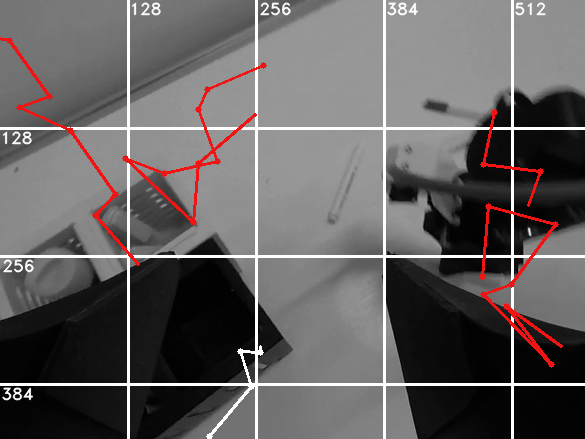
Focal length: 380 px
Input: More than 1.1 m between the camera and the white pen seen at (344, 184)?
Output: No.
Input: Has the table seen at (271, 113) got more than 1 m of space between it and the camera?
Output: No.
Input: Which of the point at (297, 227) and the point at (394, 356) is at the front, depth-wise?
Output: The point at (394, 356).
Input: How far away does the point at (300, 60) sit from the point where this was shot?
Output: Roughly 0.567 m.
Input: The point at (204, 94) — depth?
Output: Roughly 0.557 m.
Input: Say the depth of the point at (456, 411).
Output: Roughly 0.084 m.
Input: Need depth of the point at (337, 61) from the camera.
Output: Roughly 0.560 m.
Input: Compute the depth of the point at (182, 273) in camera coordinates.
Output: Roughly 0.316 m.
